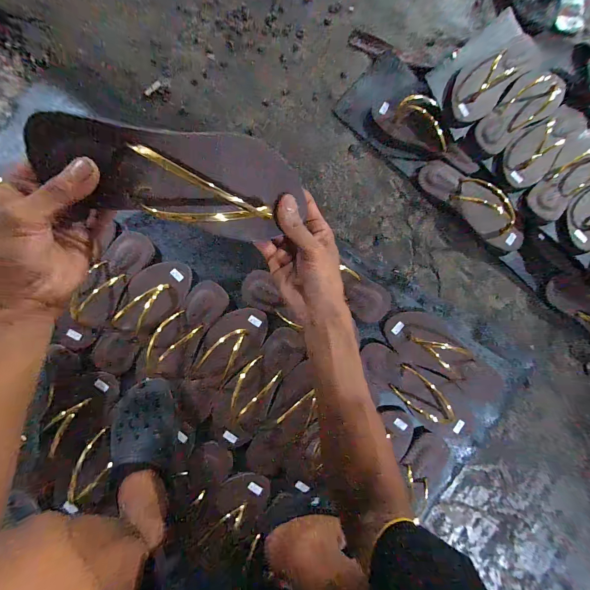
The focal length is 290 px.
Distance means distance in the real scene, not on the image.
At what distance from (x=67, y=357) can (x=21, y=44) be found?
0.623 metres

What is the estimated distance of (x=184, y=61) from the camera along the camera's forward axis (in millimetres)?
569

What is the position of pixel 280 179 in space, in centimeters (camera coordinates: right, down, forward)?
(-2.9, -23.0, 57.3)

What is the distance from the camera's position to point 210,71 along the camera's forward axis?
1.895ft

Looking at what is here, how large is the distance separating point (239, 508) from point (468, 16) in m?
1.085

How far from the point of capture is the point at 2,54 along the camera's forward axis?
572 mm

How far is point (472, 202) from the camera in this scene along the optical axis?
0.549 m

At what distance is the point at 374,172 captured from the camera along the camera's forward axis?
1.891 feet

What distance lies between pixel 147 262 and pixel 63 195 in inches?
12.71

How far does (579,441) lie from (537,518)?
16.4cm

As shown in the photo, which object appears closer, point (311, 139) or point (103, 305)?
point (103, 305)

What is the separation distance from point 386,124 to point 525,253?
0.379 metres

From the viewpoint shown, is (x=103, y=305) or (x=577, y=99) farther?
(x=577, y=99)

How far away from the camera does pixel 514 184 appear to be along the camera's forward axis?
1.814ft

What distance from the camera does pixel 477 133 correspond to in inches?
22.04

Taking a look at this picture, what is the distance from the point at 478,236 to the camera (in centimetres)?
55.0

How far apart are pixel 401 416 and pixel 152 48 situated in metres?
0.848

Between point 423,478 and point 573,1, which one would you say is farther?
point 573,1

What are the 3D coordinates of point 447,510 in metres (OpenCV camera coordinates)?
(0.284, 0.401, 0.536)

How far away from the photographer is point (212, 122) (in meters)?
0.565

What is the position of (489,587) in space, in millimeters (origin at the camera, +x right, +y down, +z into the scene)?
(354, 532, 525)
